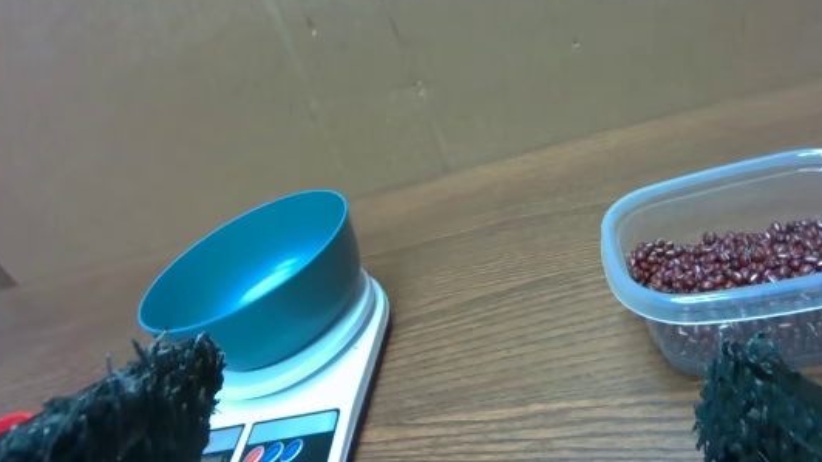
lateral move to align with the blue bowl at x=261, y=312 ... 13.5 centimetres left
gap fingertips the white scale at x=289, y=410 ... 29.6 centimetres
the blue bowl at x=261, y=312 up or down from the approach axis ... down
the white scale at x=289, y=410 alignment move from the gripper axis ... 12.2 centimetres left, then 20.9 centimetres down
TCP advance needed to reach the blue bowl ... 18.6 centimetres
